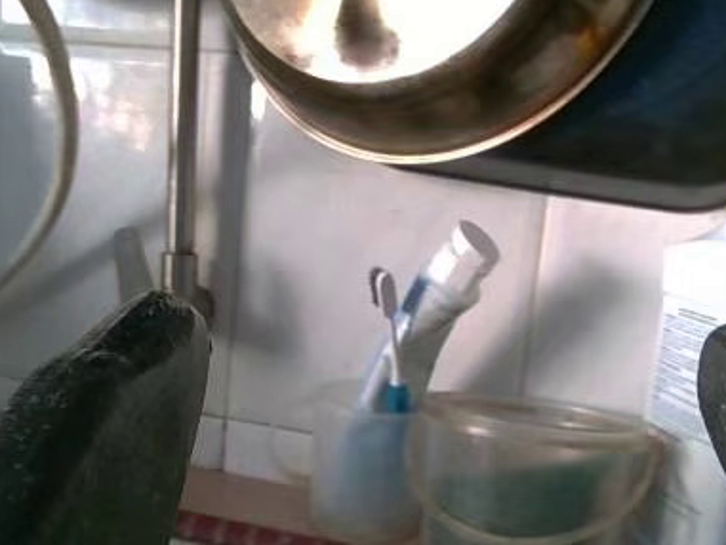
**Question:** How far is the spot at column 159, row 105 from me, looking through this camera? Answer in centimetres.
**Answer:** Approximately 50.9 centimetres.

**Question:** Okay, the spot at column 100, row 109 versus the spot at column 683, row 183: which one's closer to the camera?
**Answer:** The spot at column 683, row 183.

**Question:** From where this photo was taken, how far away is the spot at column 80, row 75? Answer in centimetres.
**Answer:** Approximately 52.2 centimetres.

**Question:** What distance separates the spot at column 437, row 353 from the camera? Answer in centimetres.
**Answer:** Approximately 42.8 centimetres.

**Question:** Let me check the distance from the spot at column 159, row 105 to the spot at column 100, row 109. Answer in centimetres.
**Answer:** Approximately 4.4 centimetres.

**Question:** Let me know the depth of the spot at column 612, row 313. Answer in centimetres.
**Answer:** Approximately 45.0 centimetres.

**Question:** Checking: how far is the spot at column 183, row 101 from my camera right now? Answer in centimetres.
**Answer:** Approximately 47.3 centimetres.

